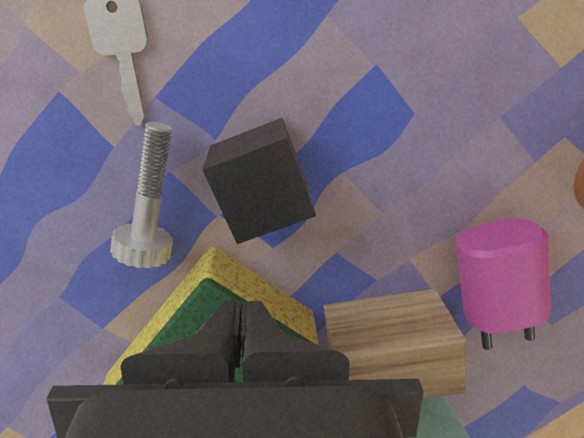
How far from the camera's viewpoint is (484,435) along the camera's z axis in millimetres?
272

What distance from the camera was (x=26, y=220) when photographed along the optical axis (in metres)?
0.204

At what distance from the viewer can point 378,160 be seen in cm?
20.4

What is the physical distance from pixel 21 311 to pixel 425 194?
0.618 ft

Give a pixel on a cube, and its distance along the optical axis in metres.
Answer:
(258,182), 0.171 metres

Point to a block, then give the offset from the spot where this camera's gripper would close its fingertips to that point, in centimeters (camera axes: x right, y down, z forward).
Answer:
(401, 340), offset (6.2, 1.2, 1.3)

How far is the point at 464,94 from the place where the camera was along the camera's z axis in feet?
0.639

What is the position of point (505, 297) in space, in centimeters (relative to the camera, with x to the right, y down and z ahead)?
(8.6, 3.1, 20.4)

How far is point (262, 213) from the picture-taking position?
0.176m

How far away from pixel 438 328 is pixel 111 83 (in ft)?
0.527

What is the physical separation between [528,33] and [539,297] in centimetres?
10.2

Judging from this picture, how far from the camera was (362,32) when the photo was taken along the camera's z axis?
0.600ft

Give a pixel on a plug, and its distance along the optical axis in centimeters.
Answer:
(505, 276), 20.0 centimeters

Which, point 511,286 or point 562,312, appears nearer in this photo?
point 511,286

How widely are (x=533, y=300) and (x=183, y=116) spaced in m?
0.158

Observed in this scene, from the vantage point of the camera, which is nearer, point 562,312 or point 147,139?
point 147,139

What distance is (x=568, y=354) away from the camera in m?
0.252

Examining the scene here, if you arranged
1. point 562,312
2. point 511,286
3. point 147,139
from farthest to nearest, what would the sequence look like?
point 562,312 > point 511,286 > point 147,139

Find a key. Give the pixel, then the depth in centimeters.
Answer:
[120, 42], 17.5 centimeters

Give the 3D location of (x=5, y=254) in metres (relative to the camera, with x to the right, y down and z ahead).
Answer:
(-0.125, 0.015, 0.210)

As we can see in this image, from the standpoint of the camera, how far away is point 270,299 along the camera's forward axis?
0.688ft

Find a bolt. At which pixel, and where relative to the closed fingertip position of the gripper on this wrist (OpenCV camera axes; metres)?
(144, 232), offset (-0.039, -0.032, 0.004)
